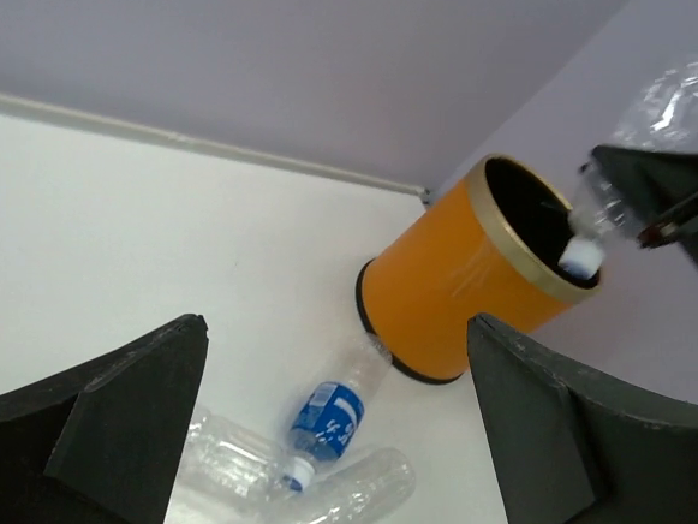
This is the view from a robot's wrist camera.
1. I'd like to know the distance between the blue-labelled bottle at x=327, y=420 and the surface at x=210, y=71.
47.6 cm
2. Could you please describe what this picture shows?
An orange bin with a gold-coloured rim stands on a white surface near some clear plastic bottles, while another bottle is held over its opening and dark gripper fingers show in the foreground.
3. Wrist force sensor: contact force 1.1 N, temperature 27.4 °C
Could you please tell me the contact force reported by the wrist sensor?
1.1 N
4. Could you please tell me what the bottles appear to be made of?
Clear plastic
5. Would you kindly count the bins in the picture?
There is one bin.
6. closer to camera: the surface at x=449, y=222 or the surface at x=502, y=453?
The surface at x=502, y=453
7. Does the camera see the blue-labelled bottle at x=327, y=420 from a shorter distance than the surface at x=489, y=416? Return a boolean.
False
